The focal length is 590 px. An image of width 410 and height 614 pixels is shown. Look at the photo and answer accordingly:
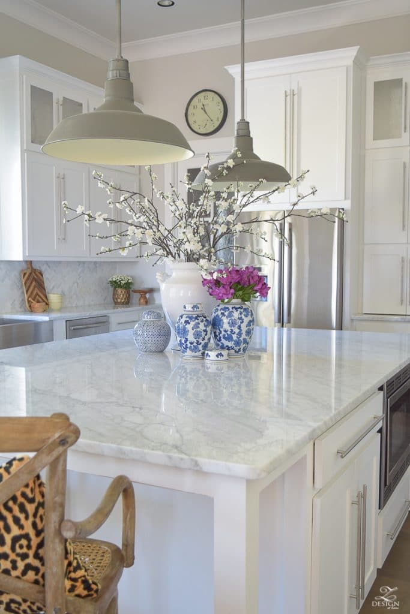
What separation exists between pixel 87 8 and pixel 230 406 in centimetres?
411

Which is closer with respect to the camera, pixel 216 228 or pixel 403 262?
pixel 216 228

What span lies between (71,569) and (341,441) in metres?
0.83

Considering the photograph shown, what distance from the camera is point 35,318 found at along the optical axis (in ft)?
13.2

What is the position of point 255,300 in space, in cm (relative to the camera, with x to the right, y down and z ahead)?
(38, -5, 443)

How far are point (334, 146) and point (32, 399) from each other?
325cm

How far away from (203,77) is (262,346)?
133 inches

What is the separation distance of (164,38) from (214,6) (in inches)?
30.5

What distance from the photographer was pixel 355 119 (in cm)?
419

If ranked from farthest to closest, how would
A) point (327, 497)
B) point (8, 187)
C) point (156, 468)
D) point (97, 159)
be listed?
point (8, 187), point (97, 159), point (327, 497), point (156, 468)

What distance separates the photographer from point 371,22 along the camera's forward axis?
14.7ft

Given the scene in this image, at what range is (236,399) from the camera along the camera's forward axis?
1.62 meters

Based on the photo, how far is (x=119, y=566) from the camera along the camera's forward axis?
124 cm

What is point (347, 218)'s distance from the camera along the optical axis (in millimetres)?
4176

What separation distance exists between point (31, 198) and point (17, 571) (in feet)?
11.3

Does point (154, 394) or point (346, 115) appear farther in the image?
point (346, 115)

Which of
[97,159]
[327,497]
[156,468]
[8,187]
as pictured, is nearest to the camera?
[156,468]

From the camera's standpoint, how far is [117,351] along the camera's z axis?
2.48 meters

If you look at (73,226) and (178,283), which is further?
(73,226)

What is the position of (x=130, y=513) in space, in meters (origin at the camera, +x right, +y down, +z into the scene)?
(-0.16, 0.44, 1.27)

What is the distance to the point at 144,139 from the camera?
1669 millimetres

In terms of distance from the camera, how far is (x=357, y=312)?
4484 millimetres

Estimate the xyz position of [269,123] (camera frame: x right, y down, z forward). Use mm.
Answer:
(478, -1368, 4406)
